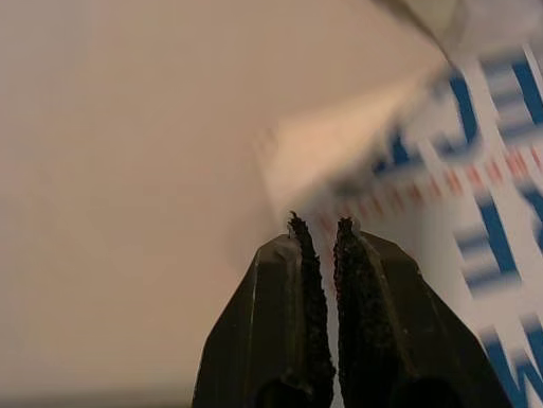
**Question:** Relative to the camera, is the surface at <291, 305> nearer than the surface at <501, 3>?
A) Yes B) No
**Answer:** A

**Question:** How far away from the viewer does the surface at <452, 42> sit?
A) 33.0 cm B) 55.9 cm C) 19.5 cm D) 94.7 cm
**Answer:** C

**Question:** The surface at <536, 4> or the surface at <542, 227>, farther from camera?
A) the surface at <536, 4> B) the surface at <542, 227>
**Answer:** B

